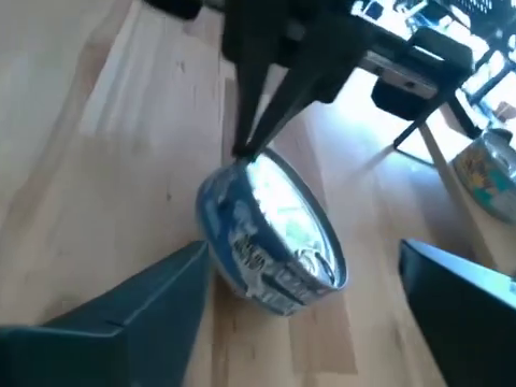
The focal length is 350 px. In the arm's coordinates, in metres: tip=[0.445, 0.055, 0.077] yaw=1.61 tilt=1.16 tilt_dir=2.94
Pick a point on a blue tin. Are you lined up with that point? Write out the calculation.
Blue tin: pixel (267, 230)
Spot straight below the gripper: (212, 342)
Offset right in the picture: about -0.003 m
Offset up in the picture: about 0.025 m
Picture right, in the arm's axes = (cos(yaw), sin(yaw)) = (cos(1.61), sin(1.61)) = (-0.039, 0.999)
Picture up, in the arm's axes = (-sin(yaw), cos(yaw)) = (-0.999, -0.039)
Move = offset right * picture right + offset up * picture up = -0.003 * (-0.039, 0.999) + 0.025 * (-0.999, -0.039) = (-0.025, -0.004) m
Goal = tip + move = (0.445, 0.055) + (-0.025, -0.004) = (0.420, 0.051) m
Distance to move = sqrt((-0.025)^2 + (-0.004)^2) = 0.025 m
Lined up (within 0.02 m)? 0.025 >= 0.02, so no
